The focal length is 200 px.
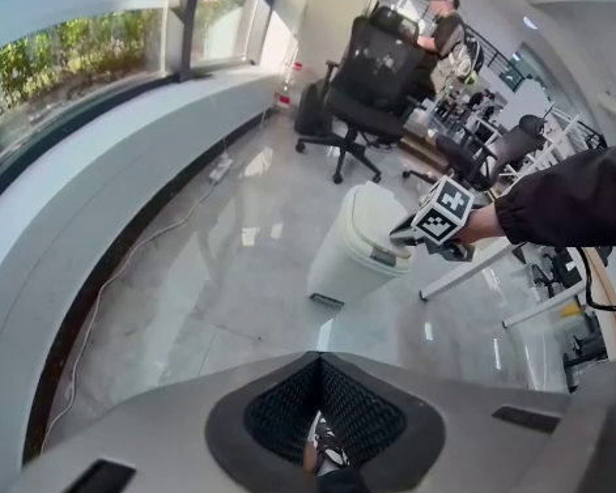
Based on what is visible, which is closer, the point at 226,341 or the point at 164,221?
the point at 226,341

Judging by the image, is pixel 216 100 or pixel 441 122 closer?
pixel 216 100

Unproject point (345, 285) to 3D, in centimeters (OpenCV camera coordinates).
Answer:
(11.0, 11.4, 56.0)

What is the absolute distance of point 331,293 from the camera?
0.631 m

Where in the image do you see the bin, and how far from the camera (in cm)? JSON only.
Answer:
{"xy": [353, 246], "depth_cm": 43.6}

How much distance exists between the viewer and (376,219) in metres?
0.482

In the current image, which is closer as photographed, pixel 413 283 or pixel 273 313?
pixel 273 313

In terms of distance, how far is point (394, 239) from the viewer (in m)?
0.441

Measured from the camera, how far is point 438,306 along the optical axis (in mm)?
912

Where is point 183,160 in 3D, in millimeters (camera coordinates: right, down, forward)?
(-556, -391, 773)

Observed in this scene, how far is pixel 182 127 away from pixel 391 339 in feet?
4.017

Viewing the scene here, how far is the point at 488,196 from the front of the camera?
2.399 meters

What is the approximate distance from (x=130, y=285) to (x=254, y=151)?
100.6 centimetres

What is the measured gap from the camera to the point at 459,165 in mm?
1192

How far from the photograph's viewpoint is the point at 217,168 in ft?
3.112

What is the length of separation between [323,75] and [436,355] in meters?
1.946

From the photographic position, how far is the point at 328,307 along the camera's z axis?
29.11 inches

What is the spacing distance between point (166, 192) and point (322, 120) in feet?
4.088
